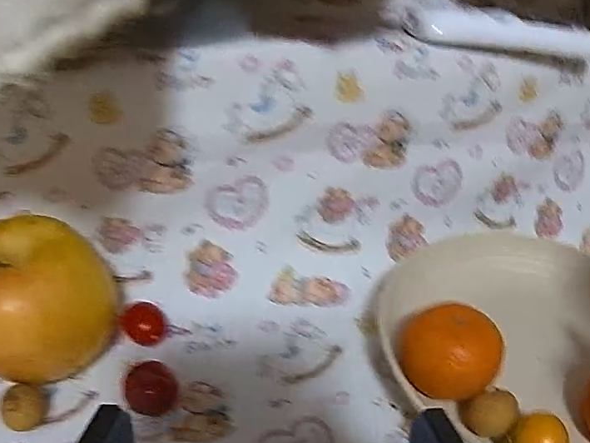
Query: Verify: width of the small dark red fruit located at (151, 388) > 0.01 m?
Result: yes
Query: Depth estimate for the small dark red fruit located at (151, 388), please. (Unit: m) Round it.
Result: 0.23
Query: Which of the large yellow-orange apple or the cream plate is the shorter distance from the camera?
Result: large yellow-orange apple
